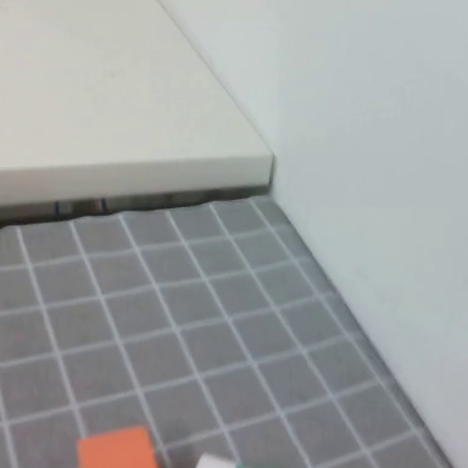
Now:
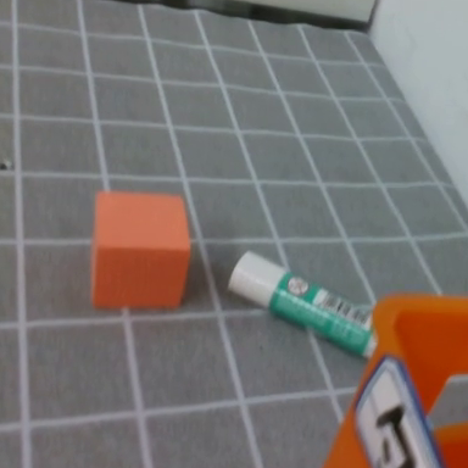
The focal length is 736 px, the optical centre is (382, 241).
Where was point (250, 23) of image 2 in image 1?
[168, 213]
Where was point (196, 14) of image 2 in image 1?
[121, 217]
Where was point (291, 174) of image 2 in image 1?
[226, 360]
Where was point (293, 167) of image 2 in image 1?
[226, 352]
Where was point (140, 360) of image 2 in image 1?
out of view
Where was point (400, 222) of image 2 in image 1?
[322, 383]
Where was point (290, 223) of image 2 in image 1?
[232, 409]
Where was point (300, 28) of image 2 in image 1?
[211, 206]
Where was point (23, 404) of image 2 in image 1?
out of view
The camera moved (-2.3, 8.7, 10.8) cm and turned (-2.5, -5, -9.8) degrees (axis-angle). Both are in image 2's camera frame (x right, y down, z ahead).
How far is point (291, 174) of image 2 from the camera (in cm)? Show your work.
Match in image 1: (226, 360)
Lens distortion: small
Without the rotation = (226, 360) rotated by (2.5, 5, 9.8) degrees = (278, 304)
Disparity in y = 304 - 174 = 130 px
Pixels from centre = 304 - 241 = 63 px
Depth = (focal length · move down - pixels from centre · move ahead) / disparity = (736 · 8.7 - 63 · 10.8) / 130 = (6403.2 - 680.4) / 130 = 5722.8 / 130 = 44.0 cm
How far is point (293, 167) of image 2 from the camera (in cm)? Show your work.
Match in image 1: (226, 352)
Lens distortion: small
Without the rotation = (226, 352) rotated by (2.5, 5, 9.8) degrees = (279, 296)
Disparity in y = 296 - 167 = 129 px
Pixels from centre = 296 - 241 = 55 px
Depth = (focal length · move down - pixels from centre · move ahead) / disparity = (736 · 8.7 - 55 · 10.8) / 129 = (6403.2 - 594) / 129 = 5809.2 / 129 = 45.0 cm
